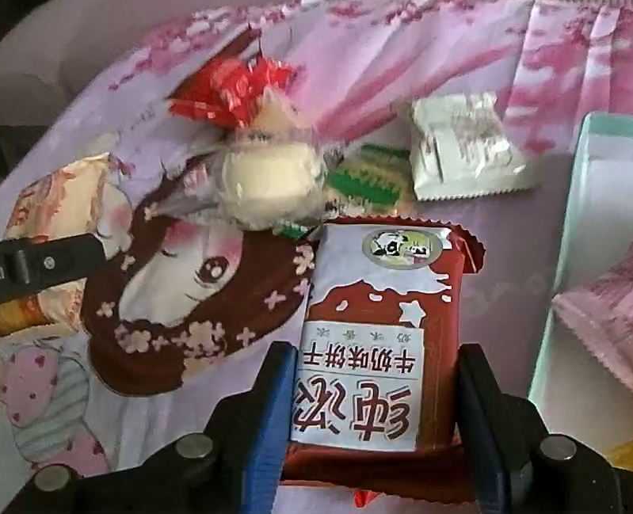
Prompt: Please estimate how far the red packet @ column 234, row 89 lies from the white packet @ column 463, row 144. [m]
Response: Roughly 0.160 metres in a straight line.

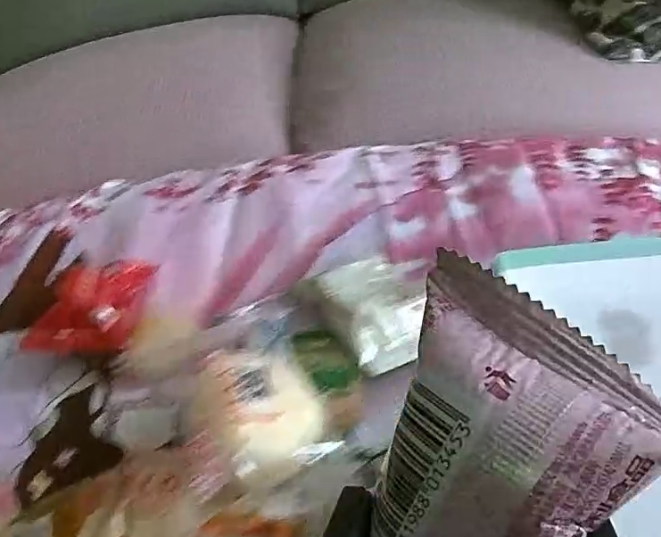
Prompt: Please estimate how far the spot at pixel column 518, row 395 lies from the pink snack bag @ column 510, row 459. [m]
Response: Roughly 0.011 metres in a straight line.

